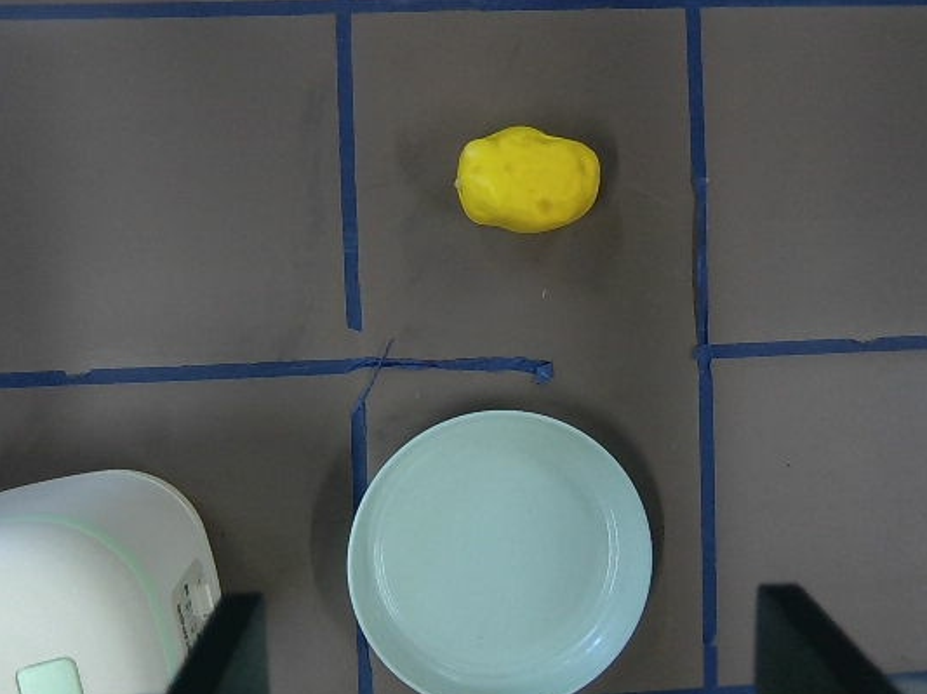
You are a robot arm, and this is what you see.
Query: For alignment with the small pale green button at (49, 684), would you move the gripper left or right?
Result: Left
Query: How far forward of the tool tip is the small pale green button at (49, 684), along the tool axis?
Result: 0.182 m
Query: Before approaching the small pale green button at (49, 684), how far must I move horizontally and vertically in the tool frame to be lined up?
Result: Left: 0.187 m / down: 0.121 m
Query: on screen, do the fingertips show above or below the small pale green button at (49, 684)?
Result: Above
